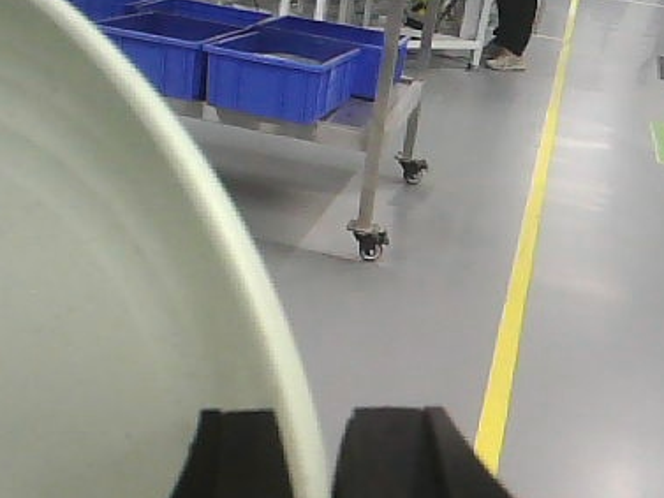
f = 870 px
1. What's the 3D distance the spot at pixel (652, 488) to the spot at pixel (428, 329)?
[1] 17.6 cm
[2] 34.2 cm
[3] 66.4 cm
[3] 66.4 cm
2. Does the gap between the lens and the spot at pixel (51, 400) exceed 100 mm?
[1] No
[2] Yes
[2] Yes
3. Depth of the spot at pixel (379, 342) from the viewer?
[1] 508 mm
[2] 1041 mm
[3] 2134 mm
[3] 2134 mm
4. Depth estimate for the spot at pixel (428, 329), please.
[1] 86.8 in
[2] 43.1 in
[1] 86.8 in
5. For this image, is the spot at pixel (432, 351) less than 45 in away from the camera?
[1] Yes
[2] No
[2] No
